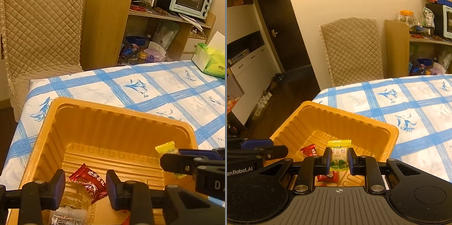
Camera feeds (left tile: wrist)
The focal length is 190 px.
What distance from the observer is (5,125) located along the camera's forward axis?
3.848 ft

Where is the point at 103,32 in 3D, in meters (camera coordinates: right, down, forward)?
(-0.044, -0.465, 1.044)

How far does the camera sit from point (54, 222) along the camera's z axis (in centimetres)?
17.9

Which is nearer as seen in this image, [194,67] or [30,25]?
[194,67]

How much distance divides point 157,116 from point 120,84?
0.578ft

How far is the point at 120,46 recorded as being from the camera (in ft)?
3.193

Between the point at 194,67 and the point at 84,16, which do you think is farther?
the point at 84,16

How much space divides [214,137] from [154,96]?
0.167 metres

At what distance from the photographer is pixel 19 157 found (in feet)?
0.824

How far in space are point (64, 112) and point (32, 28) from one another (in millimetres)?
765

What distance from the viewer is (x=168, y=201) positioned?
8.3cm

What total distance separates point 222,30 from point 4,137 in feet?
5.870

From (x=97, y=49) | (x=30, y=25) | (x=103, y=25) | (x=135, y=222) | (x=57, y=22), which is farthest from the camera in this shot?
(x=97, y=49)

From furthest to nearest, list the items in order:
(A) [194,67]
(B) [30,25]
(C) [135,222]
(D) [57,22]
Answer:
(D) [57,22]
(B) [30,25]
(A) [194,67]
(C) [135,222]

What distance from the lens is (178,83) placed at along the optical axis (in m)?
0.510

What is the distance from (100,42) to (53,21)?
32.0 cm

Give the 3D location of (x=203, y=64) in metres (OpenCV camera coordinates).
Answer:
(0.325, -0.172, 0.613)

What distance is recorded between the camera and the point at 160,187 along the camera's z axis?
10.50 inches

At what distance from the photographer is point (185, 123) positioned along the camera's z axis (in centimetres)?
28.5

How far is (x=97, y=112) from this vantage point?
0.868 ft

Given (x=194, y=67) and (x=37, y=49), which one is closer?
(x=194, y=67)

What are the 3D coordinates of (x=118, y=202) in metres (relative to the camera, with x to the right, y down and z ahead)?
(0.004, 0.047, 0.093)

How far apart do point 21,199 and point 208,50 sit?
69.2 cm
